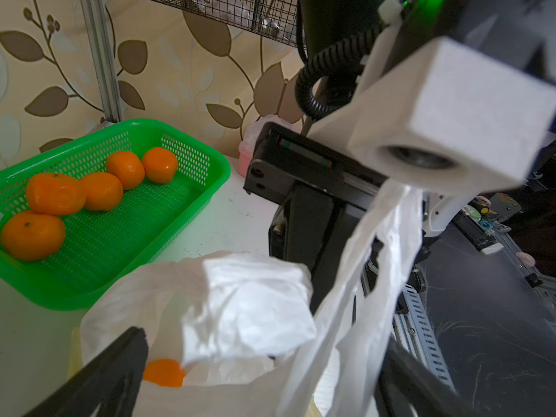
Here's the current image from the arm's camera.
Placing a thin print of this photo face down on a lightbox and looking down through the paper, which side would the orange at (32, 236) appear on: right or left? right
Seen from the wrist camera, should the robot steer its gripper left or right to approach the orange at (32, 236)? left
